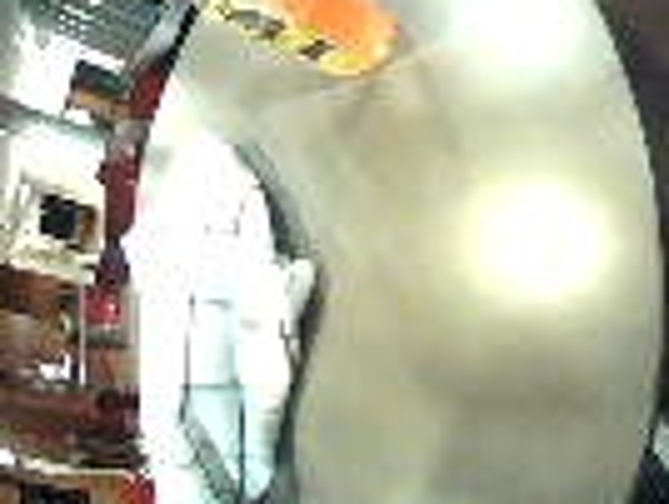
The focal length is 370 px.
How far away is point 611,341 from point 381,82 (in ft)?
0.574

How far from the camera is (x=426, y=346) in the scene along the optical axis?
179 mm

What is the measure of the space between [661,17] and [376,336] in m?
0.945

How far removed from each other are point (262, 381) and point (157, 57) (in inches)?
207.86

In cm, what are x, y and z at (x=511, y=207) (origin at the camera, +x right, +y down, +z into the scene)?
(6.8, -1.4, 14.0)

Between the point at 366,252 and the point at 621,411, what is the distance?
13.9 cm

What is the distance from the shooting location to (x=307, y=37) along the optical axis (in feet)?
0.596

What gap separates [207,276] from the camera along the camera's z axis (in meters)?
0.286

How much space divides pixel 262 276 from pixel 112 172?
3.102 metres

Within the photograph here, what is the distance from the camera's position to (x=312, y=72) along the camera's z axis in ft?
0.895

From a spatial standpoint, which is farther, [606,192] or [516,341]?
[516,341]

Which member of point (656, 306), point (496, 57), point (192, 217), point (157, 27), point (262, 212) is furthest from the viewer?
point (157, 27)

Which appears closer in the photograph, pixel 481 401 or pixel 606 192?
pixel 606 192

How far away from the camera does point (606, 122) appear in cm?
10.5

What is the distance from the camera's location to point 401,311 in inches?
7.52

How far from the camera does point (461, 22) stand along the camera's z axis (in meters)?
0.155

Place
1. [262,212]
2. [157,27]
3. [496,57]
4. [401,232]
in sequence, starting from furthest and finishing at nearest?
[157,27], [262,212], [401,232], [496,57]

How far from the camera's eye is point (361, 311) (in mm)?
215

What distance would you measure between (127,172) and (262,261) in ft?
10.182

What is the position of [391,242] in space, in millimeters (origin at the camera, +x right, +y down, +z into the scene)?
(28, -4, 195)

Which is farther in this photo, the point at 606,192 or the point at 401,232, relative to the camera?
the point at 401,232

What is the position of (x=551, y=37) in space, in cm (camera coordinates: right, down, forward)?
(8.6, -8.2, 11.8)

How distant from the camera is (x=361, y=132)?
8.57 inches
